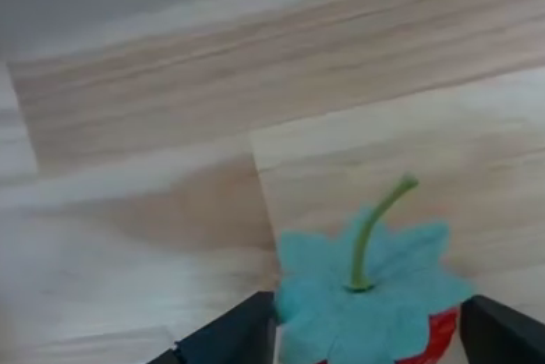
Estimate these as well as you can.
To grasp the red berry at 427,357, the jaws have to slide right.
